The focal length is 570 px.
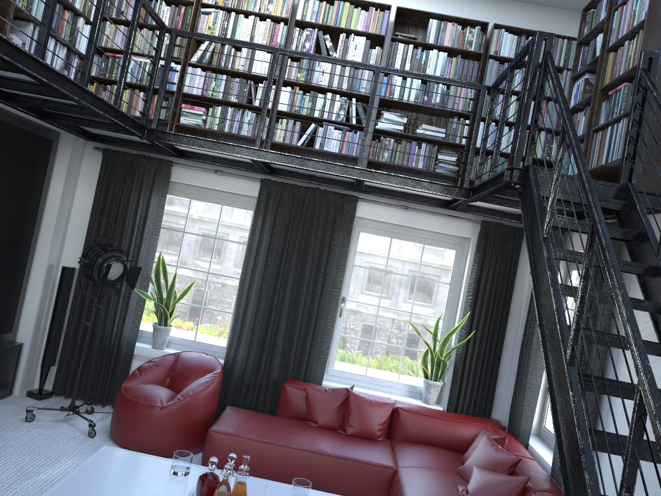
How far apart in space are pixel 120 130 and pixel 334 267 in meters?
2.19

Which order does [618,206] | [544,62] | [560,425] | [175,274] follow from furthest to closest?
[175,274] → [544,62] → [618,206] → [560,425]

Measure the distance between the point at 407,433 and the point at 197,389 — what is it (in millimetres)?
1816

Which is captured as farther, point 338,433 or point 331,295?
point 331,295

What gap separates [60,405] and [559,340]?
452cm

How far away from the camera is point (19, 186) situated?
4.81 metres

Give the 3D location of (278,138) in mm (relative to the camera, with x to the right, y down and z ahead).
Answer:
(-475, -791, 5231)

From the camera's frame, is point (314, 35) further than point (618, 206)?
Yes

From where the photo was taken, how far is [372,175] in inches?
178

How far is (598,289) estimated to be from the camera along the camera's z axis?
3754 millimetres

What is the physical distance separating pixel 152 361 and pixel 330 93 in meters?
2.90

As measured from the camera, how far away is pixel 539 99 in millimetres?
3374

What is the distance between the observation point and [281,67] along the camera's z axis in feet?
17.4

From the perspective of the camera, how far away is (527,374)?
4785 millimetres

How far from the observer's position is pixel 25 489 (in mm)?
3581

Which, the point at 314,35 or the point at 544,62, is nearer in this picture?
the point at 544,62

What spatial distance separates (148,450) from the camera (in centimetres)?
442

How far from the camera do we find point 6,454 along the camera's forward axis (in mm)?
4008

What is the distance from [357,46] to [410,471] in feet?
11.9

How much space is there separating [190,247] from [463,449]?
312 cm

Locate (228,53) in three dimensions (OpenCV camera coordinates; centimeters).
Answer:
(-94, -158, 529)

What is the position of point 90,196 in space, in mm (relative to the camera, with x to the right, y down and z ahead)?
(-2327, -281, 5536)

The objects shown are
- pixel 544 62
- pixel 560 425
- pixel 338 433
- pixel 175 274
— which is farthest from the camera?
pixel 175 274
